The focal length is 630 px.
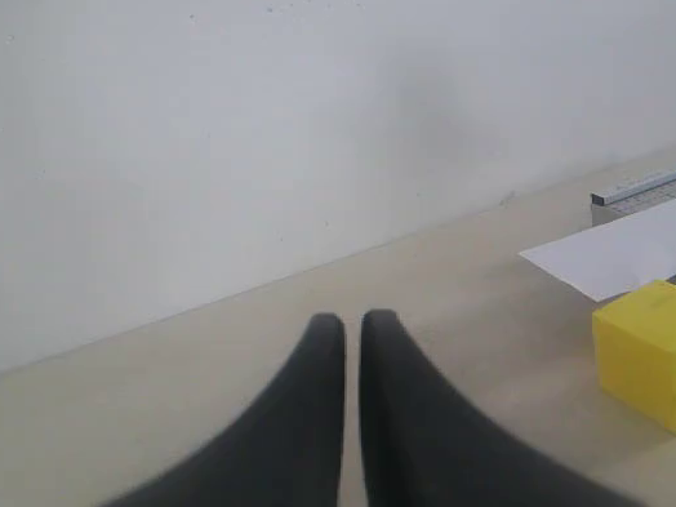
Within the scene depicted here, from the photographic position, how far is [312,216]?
0.70 m

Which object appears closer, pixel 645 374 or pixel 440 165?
pixel 645 374

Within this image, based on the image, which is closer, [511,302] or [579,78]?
[511,302]

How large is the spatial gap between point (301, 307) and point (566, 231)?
287mm

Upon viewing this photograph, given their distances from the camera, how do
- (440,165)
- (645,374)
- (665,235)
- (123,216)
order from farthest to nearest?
(440,165), (123,216), (665,235), (645,374)

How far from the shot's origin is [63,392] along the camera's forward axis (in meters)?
0.59

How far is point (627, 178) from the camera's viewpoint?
0.75 m

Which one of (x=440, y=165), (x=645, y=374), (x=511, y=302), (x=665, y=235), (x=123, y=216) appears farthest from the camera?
(x=440, y=165)

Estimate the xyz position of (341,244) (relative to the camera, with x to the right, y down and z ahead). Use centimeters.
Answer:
(0.4, -1.0, 71.9)

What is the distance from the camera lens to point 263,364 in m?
0.56

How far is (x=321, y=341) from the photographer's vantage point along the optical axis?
0.331 feet

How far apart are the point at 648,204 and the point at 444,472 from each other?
606mm

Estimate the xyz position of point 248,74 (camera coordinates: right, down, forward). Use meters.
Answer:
(-0.089, -0.177, 0.620)

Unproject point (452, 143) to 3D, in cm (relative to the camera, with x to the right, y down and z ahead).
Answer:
(12.9, -12.4, 71.0)

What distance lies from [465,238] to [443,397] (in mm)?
627

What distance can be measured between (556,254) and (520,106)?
0.27 meters

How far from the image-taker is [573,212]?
697 millimetres

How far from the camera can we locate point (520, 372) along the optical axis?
0.47 m

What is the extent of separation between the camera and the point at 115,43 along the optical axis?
22.77 inches

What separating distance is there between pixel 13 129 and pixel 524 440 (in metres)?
0.50

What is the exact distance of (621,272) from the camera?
46.8 centimetres

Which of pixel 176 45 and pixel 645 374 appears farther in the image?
pixel 176 45
